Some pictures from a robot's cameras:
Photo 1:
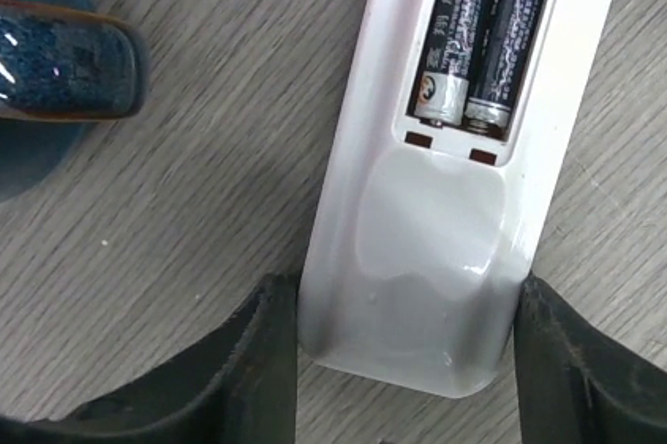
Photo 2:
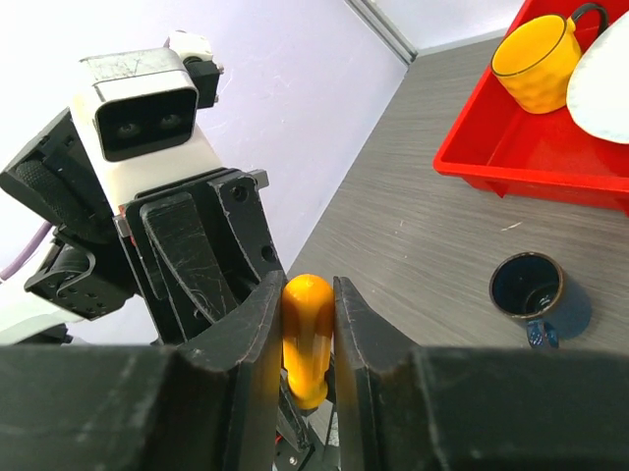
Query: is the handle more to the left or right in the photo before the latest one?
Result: left
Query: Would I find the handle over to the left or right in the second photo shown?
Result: right
